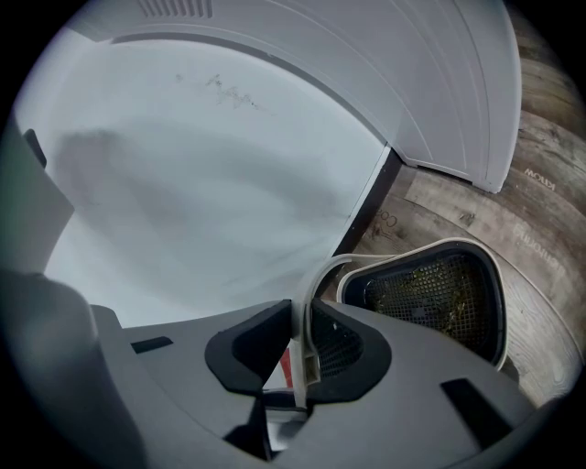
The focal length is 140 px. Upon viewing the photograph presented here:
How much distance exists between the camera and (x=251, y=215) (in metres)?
0.287

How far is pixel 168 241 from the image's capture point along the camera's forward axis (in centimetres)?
24.0

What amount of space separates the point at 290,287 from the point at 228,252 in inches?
10.01

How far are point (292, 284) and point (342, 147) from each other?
430 millimetres

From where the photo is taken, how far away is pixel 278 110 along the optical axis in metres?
0.198

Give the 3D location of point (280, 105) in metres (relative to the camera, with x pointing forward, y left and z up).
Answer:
(0.194, 0.030, 0.226)

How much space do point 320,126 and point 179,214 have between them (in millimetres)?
331

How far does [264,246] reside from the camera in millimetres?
340

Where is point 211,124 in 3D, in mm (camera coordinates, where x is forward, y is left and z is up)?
(173, 143, 181)

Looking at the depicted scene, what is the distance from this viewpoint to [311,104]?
207 mm

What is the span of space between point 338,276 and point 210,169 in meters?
0.507

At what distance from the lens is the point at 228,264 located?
329mm

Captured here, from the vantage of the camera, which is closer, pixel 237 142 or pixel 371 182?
pixel 237 142

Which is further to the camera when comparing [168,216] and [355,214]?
[355,214]

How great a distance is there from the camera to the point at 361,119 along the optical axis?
0.782 feet

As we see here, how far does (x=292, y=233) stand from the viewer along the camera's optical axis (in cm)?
34.9

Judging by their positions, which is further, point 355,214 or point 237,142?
point 355,214
